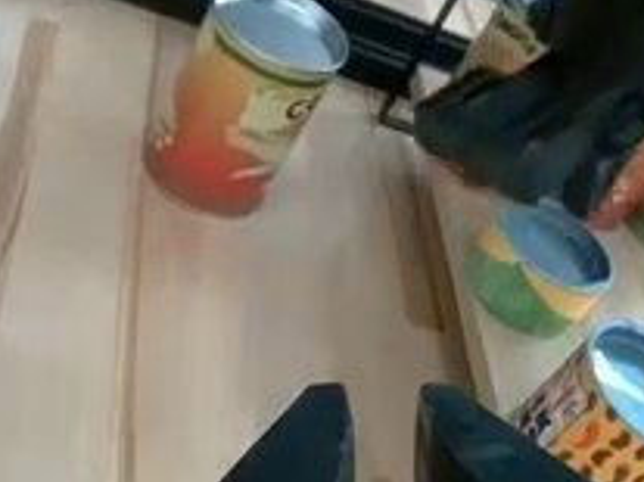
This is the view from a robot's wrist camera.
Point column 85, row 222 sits 469mm from the camera.
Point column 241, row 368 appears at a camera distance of 449mm.
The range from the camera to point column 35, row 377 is 398mm.
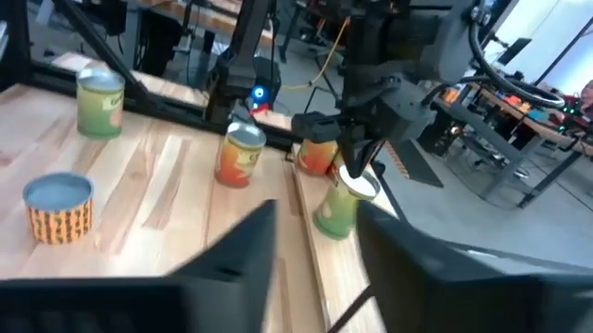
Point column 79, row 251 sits 354mm from the camera.
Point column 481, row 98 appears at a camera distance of 3310mm.
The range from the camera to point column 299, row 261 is 466mm.
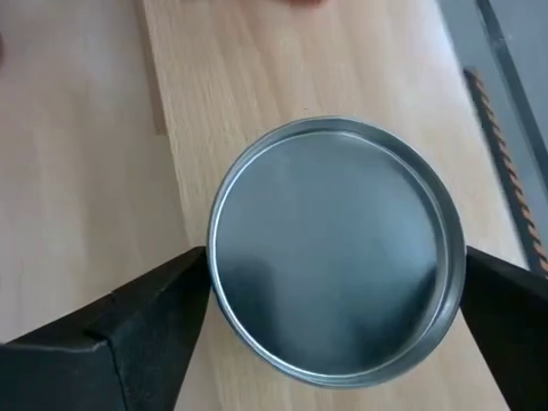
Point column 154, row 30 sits 213mm from the camera.
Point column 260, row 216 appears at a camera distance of 99mm.
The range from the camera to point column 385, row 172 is 101mm.
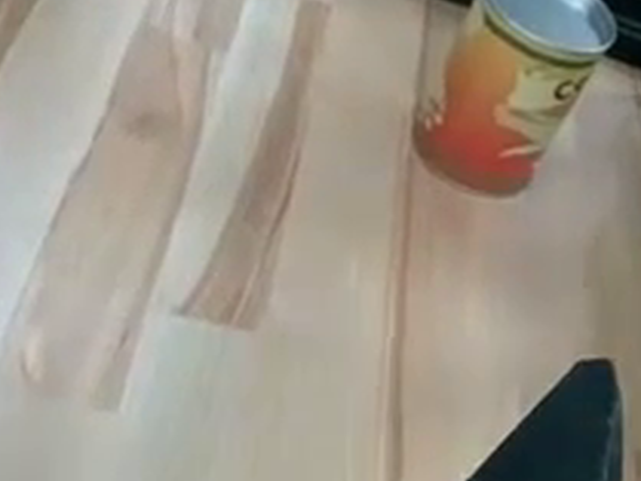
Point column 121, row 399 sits 382mm from the camera.
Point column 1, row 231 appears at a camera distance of 420mm.
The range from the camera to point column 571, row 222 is 510mm.
